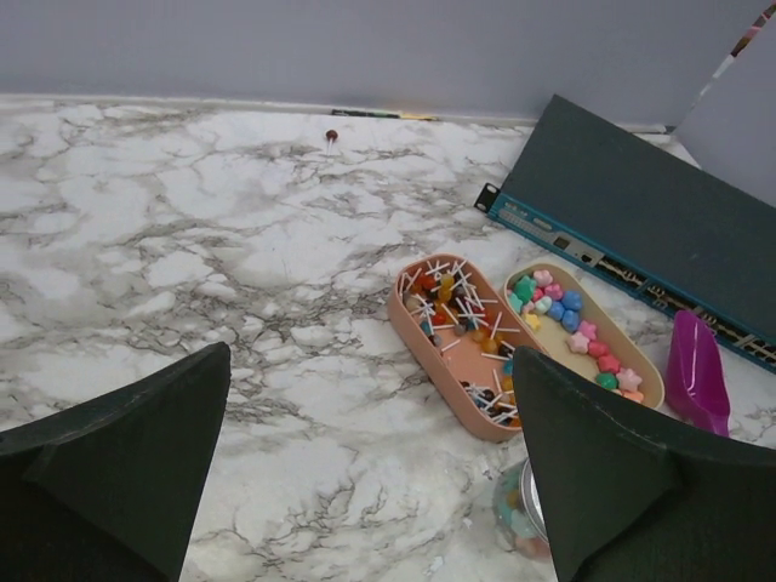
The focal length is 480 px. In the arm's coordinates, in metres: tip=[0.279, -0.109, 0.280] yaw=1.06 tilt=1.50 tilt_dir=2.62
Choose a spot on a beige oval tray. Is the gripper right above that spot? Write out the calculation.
Beige oval tray: pixel (551, 334)
Going straight down, the gripper lands at: (298, 523)
Gap right in the image ≈ 0.251 m
Gap up in the image ≈ 0.201 m
Image right, in the arm's axes = (cos(yaw), sin(yaw)) = (cos(1.06), sin(1.06)) = (0.489, 0.872)
Image up, in the arm's axes = (-sin(yaw), cos(yaw)) = (-0.872, 0.489)
Move = gap right × image right + gap up × image up = 0.251 × (0.489, 0.872) + 0.201 × (-0.872, 0.489) = (-0.053, 0.317) m
Target = tip + move = (0.279, -0.109) + (-0.053, 0.317) = (0.226, 0.208) m
Length of the move = √((-0.053)² + 0.317²) = 0.321 m
Lined up (within 0.02 m)? 0.321 ≥ 0.02, so no
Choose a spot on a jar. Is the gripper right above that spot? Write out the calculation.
Jar: pixel (515, 500)
Going straight down, the gripper lands at: (298, 523)
Gap right in the image ≈ 0.167 m
Gap up in the image ≈ 0.018 m
Image right, in the arm's axes = (cos(yaw), sin(yaw)) = (cos(1.06), sin(1.06)) = (0.489, 0.872)
Image up, in the arm's axes = (-sin(yaw), cos(yaw)) = (-0.872, 0.489)
Move = gap right × image right + gap up × image up = 0.167 × (0.489, 0.872) + 0.018 × (-0.872, 0.489) = (0.066, 0.154) m
Target = tip + move = (0.279, -0.109) + (0.066, 0.154) = (0.345, 0.045) m
Length of the move = √(0.066² + 0.154²) = 0.168 m
Lined up (within 0.02 m)? 0.168 ≥ 0.02, so no
